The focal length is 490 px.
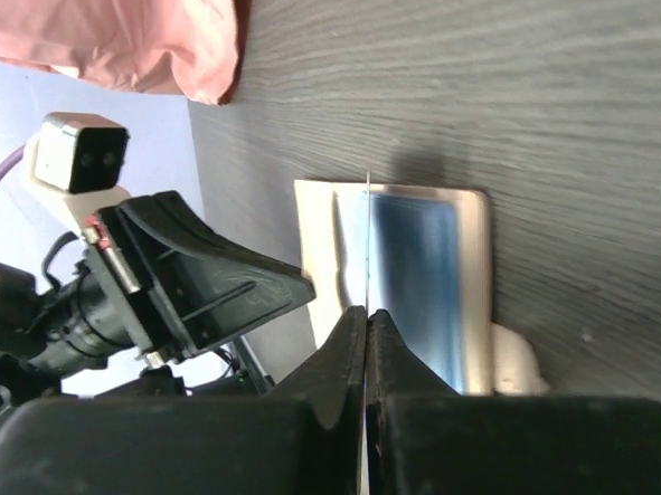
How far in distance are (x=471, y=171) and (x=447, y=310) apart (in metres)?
0.047

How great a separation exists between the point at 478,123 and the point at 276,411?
12.1 centimetres

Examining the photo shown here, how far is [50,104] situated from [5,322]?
425mm

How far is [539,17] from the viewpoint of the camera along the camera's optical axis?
11.0 cm

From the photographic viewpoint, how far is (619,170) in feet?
0.319

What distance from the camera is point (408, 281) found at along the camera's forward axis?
182 millimetres

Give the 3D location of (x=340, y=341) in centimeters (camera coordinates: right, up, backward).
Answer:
(0.3, -2.1, -10.9)

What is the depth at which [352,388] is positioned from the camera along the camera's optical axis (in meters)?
0.082

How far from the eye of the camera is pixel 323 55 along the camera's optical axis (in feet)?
0.744

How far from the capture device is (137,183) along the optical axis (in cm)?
69.9

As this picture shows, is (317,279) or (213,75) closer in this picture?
(317,279)

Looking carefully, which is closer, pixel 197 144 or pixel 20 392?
pixel 20 392

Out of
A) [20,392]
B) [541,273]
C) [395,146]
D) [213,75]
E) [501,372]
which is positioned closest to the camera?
[541,273]

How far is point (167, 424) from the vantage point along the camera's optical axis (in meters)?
0.034

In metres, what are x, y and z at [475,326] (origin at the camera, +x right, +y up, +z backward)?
(0.047, -0.025, -0.151)

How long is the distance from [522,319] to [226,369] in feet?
1.558

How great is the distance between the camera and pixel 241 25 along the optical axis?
0.341 m

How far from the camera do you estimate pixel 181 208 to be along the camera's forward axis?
31.7 cm

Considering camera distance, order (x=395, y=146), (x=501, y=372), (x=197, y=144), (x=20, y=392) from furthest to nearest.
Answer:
(x=197, y=144) → (x=20, y=392) → (x=395, y=146) → (x=501, y=372)

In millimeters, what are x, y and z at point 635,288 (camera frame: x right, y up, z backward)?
(66, -9, -98)

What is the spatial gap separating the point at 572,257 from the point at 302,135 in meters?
0.187

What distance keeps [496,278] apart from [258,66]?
0.239m

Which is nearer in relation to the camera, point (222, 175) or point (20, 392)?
point (20, 392)
